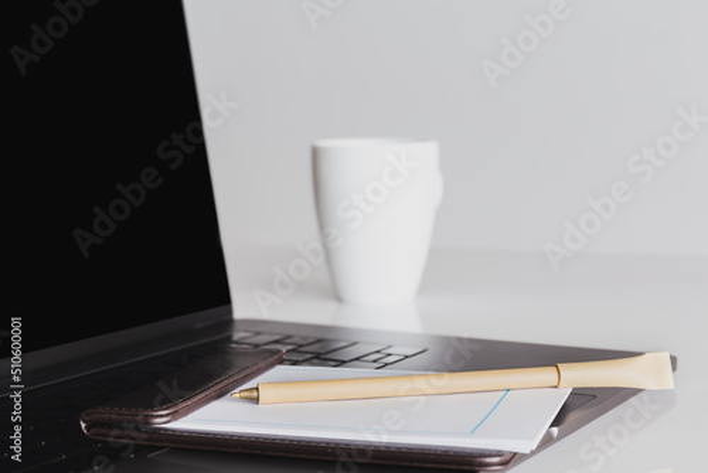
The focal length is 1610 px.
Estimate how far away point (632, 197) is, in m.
0.995
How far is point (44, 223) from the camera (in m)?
0.660
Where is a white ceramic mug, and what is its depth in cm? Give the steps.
Position in the image: (377, 214)
Opposite edges: (374, 138), (377, 303)
Apparent size = √((377 − 374)² + (303 − 138)²) = 165 px
Physical size ≈ 8.8 cm
Distance from the camera = focal length × physical size / apparent size = 1610 × 8.8 / 165 = 85.9 cm
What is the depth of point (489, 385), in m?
0.561
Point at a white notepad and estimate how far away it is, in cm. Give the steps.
Position in the image: (387, 414)
Opposite edges: (163, 425), (554, 417)
Apparent size = √((554 − 163)² + (425 − 417)²) = 391 px
Physical size ≈ 12.9 cm
Distance from the camera = focal length × physical size / apparent size = 1610 × 12.9 / 391 = 53.1 cm
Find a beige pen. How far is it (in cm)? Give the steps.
Position in the image: (473, 383)
Opposite edges: (231, 395), (669, 370)
Apparent size = √((669 − 231)² + (395 − 370)²) = 439 px
Physical size ≈ 15.3 cm
Distance from the camera = focal length × physical size / apparent size = 1610 × 15.3 / 439 = 56.1 cm
